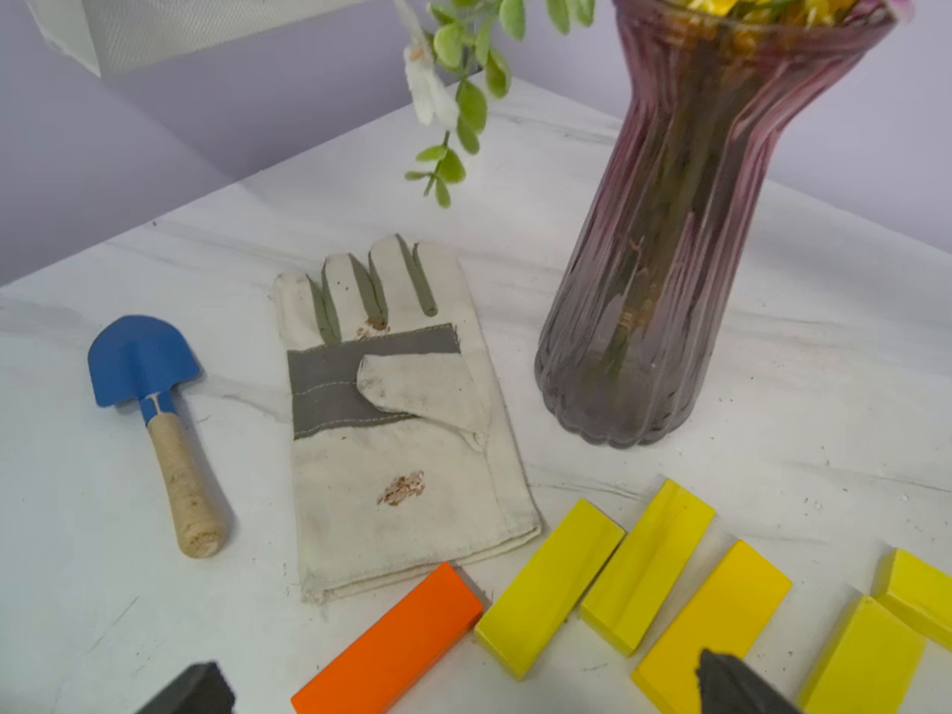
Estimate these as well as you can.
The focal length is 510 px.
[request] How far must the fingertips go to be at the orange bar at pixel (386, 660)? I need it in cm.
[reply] 15.4
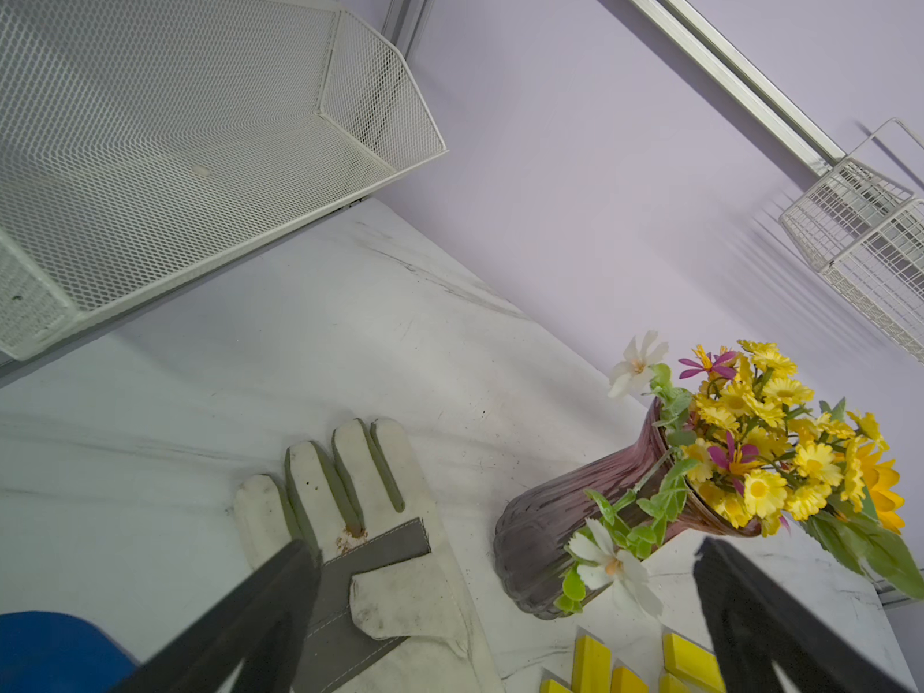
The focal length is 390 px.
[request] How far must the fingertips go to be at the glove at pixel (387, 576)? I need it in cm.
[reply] 26.0
